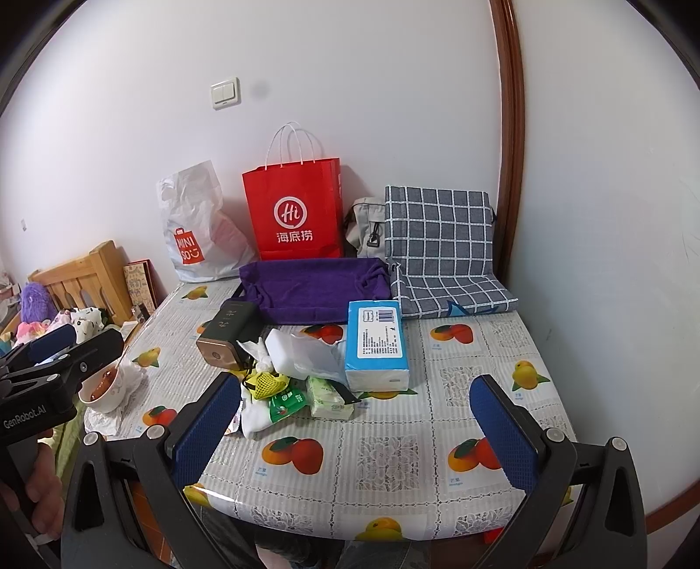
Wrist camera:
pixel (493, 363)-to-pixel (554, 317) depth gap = 113 mm
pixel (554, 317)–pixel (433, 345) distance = 355 mm
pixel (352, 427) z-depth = 341 mm
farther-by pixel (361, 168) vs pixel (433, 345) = 223 mm
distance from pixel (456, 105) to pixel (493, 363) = 659 mm
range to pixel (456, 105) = 564 mm
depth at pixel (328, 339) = 490 mm
